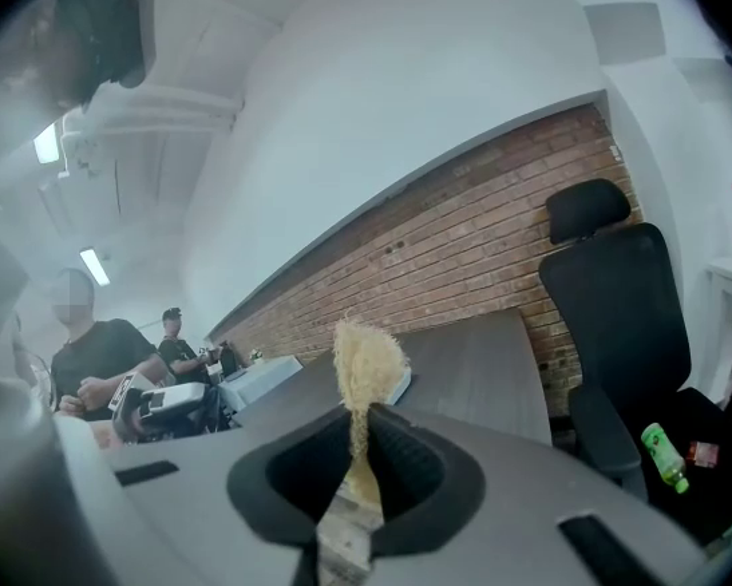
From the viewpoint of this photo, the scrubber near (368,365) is 0.104 meters away.
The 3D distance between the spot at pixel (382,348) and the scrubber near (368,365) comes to 0.012 meters.
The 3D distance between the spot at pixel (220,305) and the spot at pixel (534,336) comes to 2.946 meters.
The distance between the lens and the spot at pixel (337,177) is 0.895 meters.
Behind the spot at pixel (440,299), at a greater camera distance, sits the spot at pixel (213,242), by 0.925 meters.
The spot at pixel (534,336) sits 0.723 meters from the camera.
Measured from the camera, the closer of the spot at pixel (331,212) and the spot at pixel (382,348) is the spot at pixel (382,348).
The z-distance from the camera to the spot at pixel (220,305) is 2.184 meters.
